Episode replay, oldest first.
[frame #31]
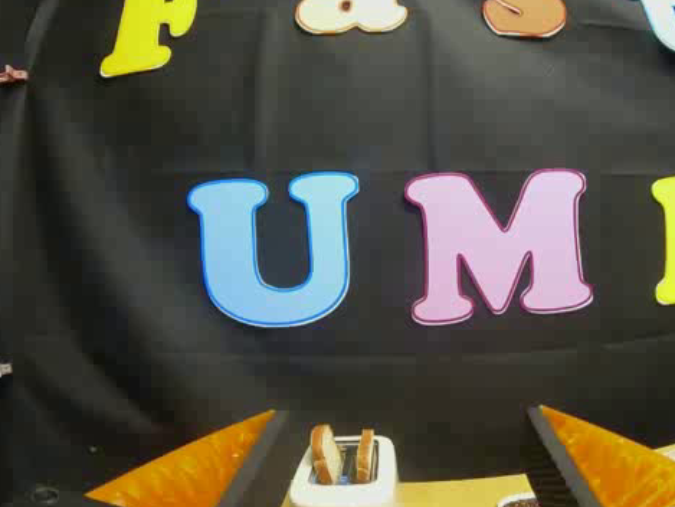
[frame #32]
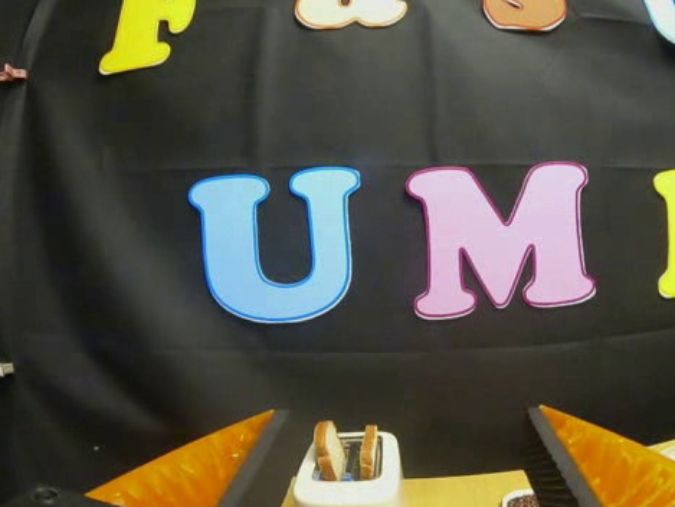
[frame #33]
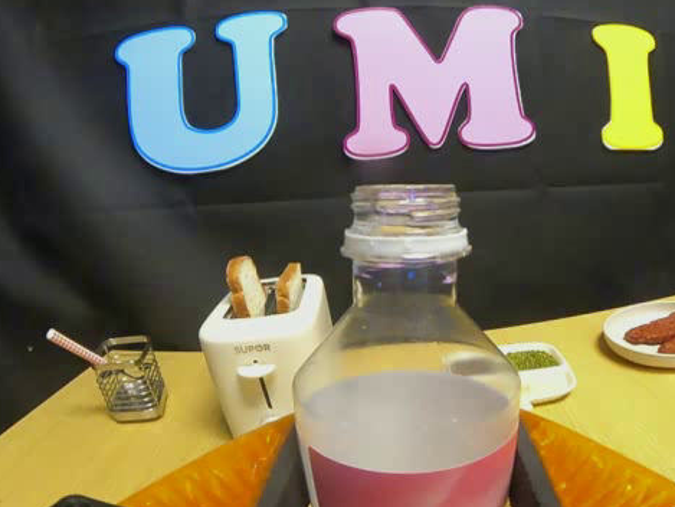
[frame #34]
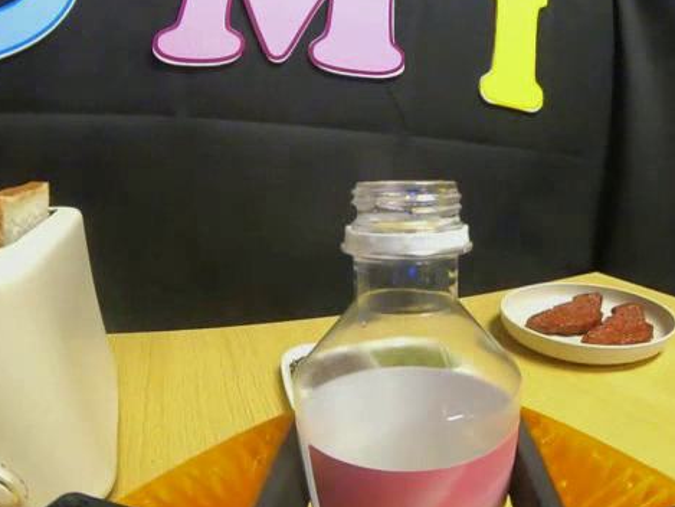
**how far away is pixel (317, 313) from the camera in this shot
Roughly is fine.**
I'd say 25in.

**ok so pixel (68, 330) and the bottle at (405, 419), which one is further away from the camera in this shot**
Pixel (68, 330) sits farther back.

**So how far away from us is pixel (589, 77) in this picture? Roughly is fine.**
Roughly 32in from the viewpoint.

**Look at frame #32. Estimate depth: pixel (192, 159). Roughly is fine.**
Looks like 32in.

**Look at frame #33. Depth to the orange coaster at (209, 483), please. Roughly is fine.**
Maybe 4in.

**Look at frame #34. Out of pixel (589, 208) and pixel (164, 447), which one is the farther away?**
Pixel (589, 208).

